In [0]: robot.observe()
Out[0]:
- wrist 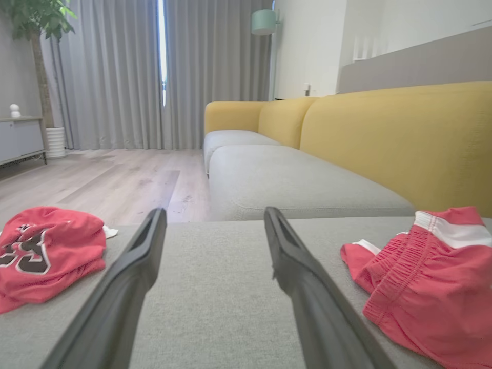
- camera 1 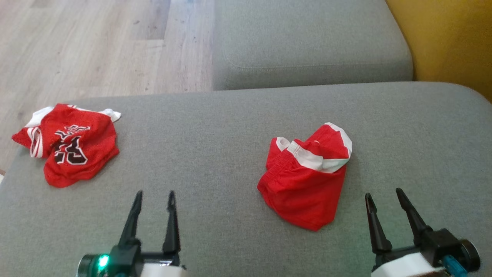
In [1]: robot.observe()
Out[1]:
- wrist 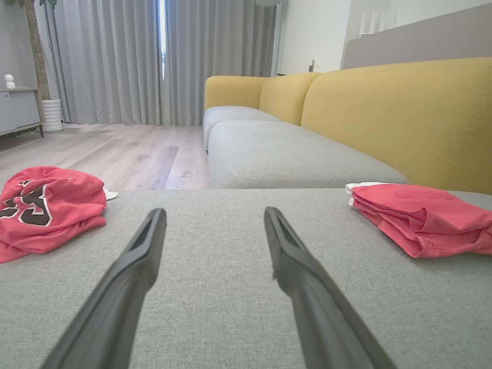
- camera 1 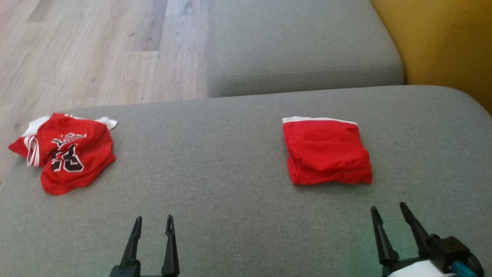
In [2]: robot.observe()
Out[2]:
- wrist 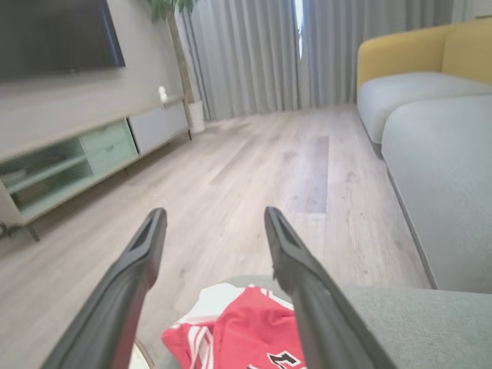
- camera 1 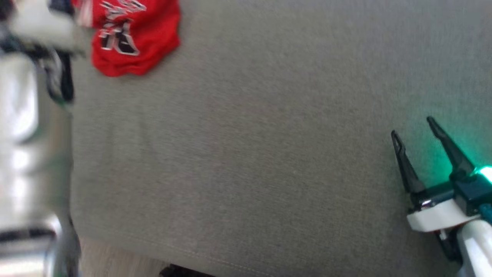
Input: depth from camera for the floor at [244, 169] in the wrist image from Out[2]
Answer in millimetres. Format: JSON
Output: {"answer_mm": 1791}
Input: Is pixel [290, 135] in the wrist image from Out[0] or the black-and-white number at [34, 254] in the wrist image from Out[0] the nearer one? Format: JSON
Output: {"answer": "black-and-white number at [34, 254] in the wrist image from Out[0]"}
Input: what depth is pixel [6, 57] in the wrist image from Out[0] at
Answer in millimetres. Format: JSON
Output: {"answer_mm": 2241}
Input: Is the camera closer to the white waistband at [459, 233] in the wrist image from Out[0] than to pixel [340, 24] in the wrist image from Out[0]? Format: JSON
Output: {"answer": true}
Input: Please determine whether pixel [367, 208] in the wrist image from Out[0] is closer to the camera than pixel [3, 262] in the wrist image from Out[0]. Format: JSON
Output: {"answer": false}
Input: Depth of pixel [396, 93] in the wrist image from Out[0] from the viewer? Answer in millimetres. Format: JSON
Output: {"answer_mm": 1001}
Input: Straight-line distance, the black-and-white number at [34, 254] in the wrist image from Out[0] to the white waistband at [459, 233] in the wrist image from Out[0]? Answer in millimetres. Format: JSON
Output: {"answer_mm": 454}
